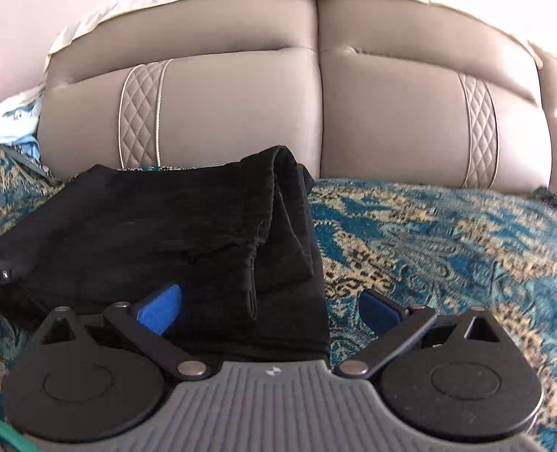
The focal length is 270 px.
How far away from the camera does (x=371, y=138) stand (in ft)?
1.533

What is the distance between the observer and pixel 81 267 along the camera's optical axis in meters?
0.163

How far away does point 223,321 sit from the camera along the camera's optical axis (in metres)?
0.129

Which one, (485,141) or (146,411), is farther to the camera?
(485,141)

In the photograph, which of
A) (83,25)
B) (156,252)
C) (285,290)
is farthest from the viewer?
(83,25)

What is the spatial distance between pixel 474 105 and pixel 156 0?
2.369 feet

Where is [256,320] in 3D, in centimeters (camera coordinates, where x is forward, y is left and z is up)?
(13.5, 1.1, -4.8)

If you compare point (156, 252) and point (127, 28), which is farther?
point (127, 28)

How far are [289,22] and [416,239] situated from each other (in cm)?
48.5

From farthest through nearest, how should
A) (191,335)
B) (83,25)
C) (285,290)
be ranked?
1. (83,25)
2. (285,290)
3. (191,335)

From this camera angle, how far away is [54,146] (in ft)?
1.544

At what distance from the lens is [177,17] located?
1.408 feet

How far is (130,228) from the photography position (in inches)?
8.53

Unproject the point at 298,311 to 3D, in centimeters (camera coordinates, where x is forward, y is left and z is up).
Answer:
(14.5, -1.1, -4.6)

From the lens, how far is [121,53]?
452mm

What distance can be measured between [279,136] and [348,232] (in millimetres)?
278

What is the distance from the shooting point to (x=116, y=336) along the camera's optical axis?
0.074 metres

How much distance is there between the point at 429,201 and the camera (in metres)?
0.327

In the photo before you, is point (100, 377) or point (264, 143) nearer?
point (100, 377)

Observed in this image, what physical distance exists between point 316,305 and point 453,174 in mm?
476

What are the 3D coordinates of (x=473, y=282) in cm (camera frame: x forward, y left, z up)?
(18.1, -15.7, -4.6)

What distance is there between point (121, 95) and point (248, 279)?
50.6cm

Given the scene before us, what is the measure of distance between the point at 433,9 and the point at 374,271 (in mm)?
626
